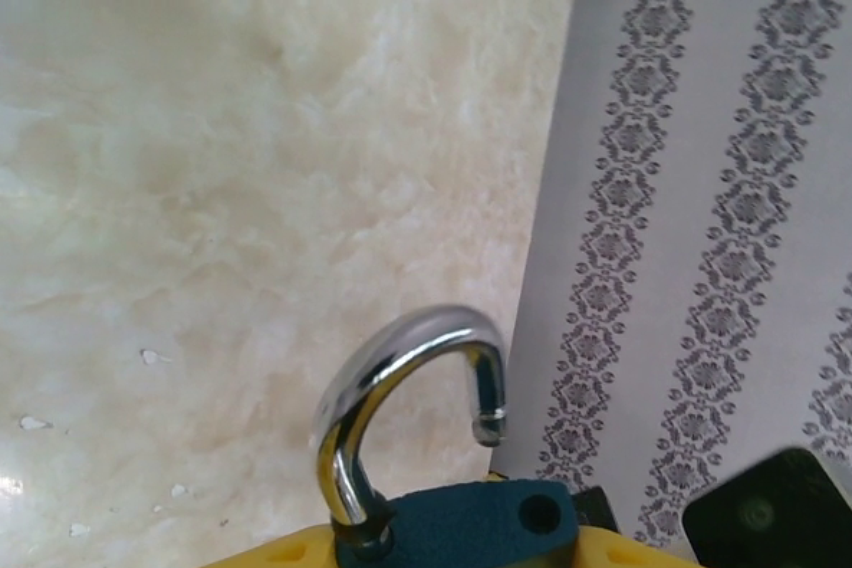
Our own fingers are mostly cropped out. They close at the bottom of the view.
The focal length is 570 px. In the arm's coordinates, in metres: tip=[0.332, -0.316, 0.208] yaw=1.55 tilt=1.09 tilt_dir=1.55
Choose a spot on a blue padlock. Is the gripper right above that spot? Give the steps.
Blue padlock: at (461, 557)
Spot straight below the gripper: (455, 556)
Error right in the picture ≈ -0.005 m
Error up in the picture ≈ 0.007 m
Picture right, in the arm's axes = (cos(yaw), sin(yaw)) = (cos(1.55), sin(1.55)) = (0.021, 1.000)
Picture up, in the arm's axes = (-sin(yaw), cos(yaw)) = (-1.000, 0.021)
Move = error right * picture right + error up * picture up = -0.005 * (0.021, 1.000) + 0.007 * (-1.000, 0.021) = (-0.007, -0.005) m
Target = tip + move = (0.332, -0.316) + (-0.007, -0.005) = (0.325, -0.321) m
Length of the move = sqrt((-0.007)^2 + (-0.005)^2) = 0.009 m
Lined up (within 0.02 m)? 0.009 < 0.02, so yes
